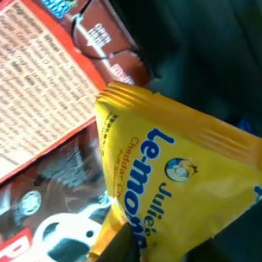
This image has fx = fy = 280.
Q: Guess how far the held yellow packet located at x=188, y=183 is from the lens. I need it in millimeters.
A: 71 millimeters
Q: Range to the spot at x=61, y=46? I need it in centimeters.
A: 10.8 centimeters
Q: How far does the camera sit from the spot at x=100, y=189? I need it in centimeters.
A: 12.6 centimeters
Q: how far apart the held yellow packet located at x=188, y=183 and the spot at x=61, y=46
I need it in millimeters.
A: 71 millimeters
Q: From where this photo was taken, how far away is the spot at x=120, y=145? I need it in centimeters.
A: 7.9 centimeters
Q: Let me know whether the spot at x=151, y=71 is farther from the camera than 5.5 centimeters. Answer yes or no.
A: yes
